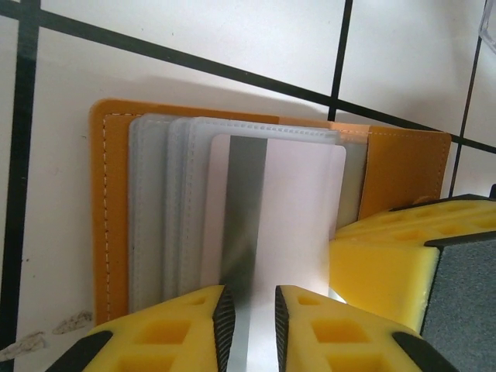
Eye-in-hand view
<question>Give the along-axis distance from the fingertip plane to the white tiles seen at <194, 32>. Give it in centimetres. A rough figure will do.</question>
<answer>Around 3 cm</answer>
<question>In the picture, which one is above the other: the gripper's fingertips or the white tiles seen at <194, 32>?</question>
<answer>The white tiles seen at <194, 32></answer>
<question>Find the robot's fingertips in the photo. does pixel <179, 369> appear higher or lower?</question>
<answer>Lower</answer>
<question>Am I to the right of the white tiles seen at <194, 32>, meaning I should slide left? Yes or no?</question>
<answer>Yes</answer>
